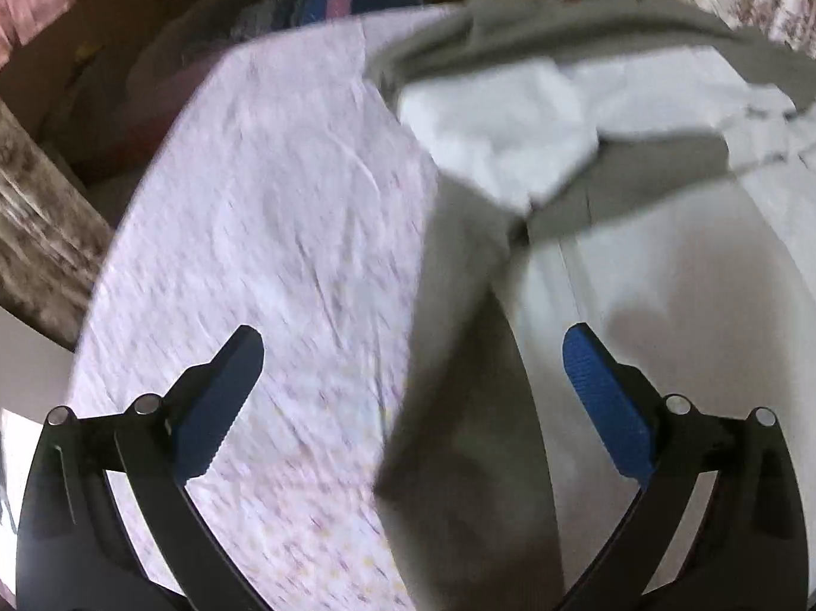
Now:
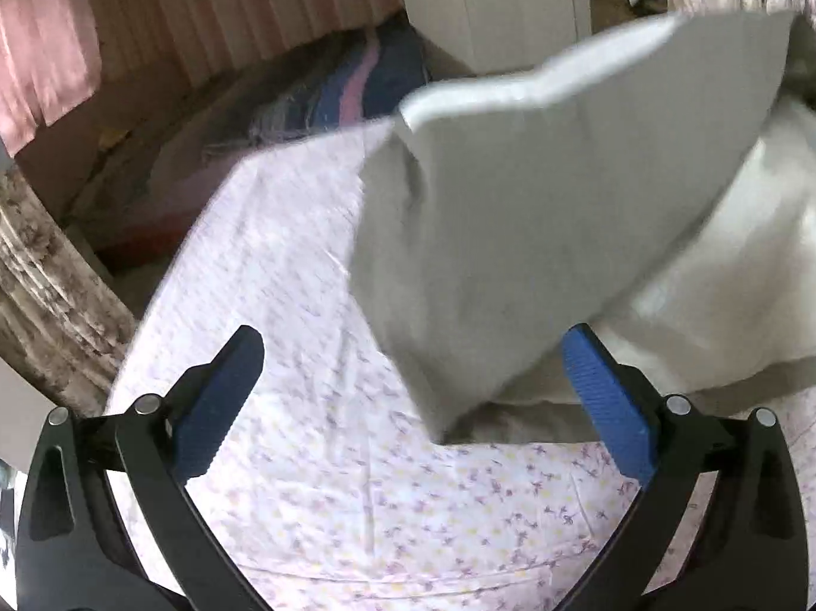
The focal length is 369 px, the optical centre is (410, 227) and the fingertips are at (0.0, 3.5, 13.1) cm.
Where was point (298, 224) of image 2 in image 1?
[295, 106]
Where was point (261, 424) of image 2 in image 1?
[259, 312]
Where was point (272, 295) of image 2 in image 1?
[269, 176]
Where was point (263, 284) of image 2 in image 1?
[258, 166]
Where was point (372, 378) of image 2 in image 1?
[381, 259]
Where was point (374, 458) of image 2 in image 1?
[385, 347]
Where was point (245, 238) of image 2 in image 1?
[237, 122]
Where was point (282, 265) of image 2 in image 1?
[279, 146]
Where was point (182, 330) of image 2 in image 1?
[169, 221]
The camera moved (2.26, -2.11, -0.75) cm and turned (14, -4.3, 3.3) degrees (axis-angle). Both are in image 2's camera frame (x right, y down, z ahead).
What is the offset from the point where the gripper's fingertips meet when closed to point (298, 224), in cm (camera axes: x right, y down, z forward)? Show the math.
Match in image 1: (295, 106)
Lens distortion: too large to triangulate
Estimated depth ≈ 32.8 cm
Right of the camera ≈ -10.4 cm
Down from the camera ≈ -0.3 cm
From the fingertips = (right, down, depth) - fingertips = (-10.4, -0.3, 32.8) - (0.0, 3.5, 13.1) = (-10.4, -3.8, 19.7) cm
Would closing now pinch that exact spot? no
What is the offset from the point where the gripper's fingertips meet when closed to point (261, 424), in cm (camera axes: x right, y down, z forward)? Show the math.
Match in image 1: (259, 312)
Lens distortion: too large to triangulate
Estimated depth ≈ 18.1 cm
Right of the camera ≈ -8.8 cm
Down from the camera ≈ 11.7 cm
From the fingertips = (right, down, depth) - fingertips = (-8.8, 11.7, 18.1) - (0.0, 3.5, 13.1) = (-8.8, 8.2, 5.0) cm
Would closing now pinch that exact spot? no
